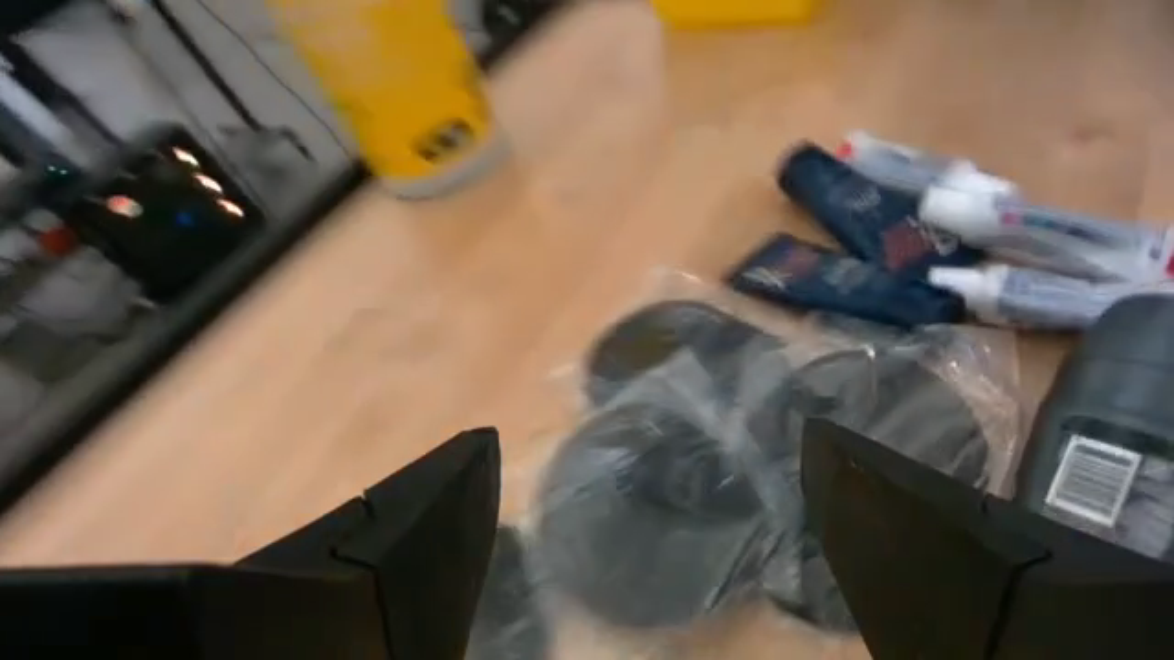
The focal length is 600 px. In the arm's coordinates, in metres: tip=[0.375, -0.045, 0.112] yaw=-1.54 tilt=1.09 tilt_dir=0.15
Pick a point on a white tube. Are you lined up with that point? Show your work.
White tube: pixel (1017, 296)
Spot straight below the gripper: (708, 635)
Offset right in the picture: about 0.137 m
Offset up in the picture: about 0.109 m
Picture right, in the arm's axes = (cos(yaw), sin(yaw)) = (cos(-1.54), sin(-1.54)) = (0.031, -1.000)
Picture up, in the arm's axes = (-sin(yaw), cos(yaw)) = (1.000, 0.031)
Move = offset right * picture right + offset up * picture up = 0.137 * (0.031, -1.000) + 0.109 * (1.000, 0.031) = (0.113, -0.134) m
Goal = tip + move = (0.375, -0.045) + (0.113, -0.134) = (0.488, -0.179) m
Distance to move = sqrt(0.113^2 + (-0.134)^2) = 0.175 m
Lined up (within 0.02 m)? 0.175 >= 0.02, so no
